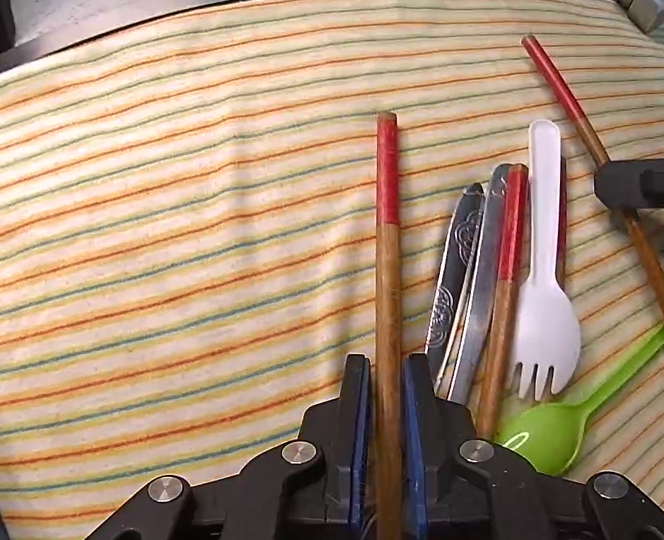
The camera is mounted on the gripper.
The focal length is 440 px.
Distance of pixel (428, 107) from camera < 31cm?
Yes
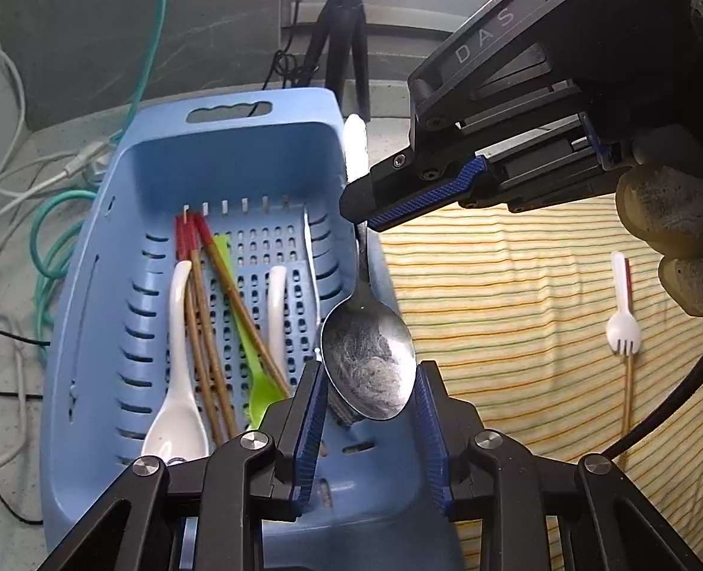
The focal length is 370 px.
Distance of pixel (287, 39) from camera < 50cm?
Yes
